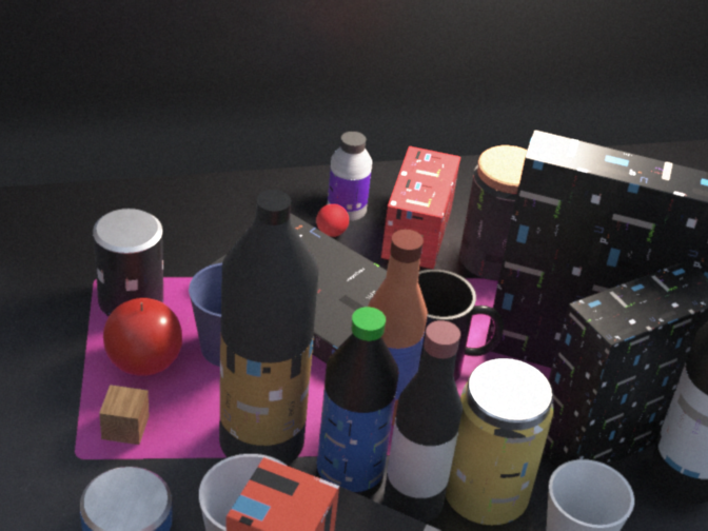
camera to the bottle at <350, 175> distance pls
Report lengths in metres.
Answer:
1.50 m
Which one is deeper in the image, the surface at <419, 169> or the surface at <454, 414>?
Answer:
The surface at <419, 169>
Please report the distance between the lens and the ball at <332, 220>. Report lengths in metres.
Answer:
1.50 m
